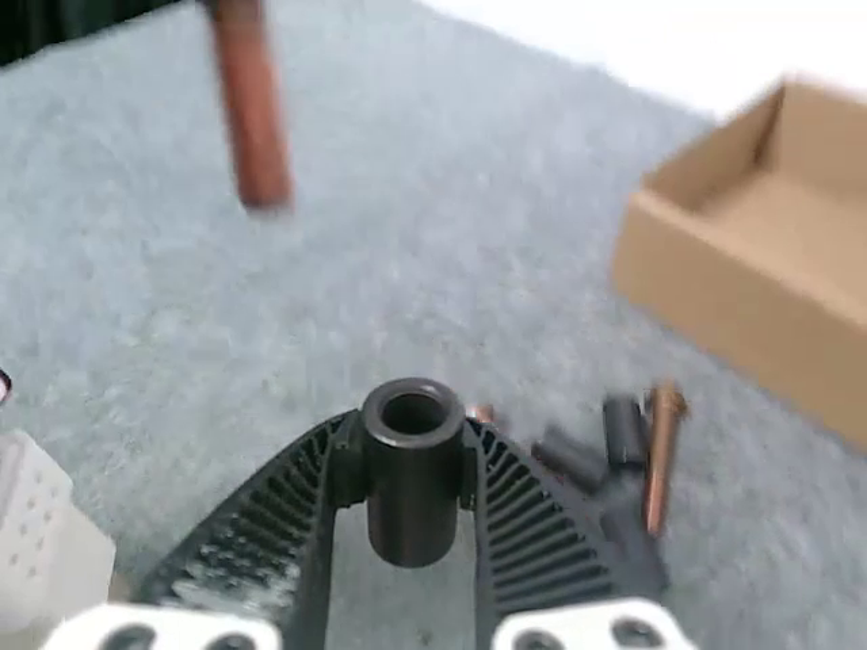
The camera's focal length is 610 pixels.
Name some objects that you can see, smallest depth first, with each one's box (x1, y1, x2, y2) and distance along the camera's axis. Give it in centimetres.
- copper bolt: [207, 0, 293, 209]; 8.5 cm
- copper bolt: [466, 404, 496, 425]; 29.1 cm
- copper bolt: [643, 382, 687, 536]; 29.9 cm
- cardboard box: [612, 81, 867, 450]; 39.0 cm

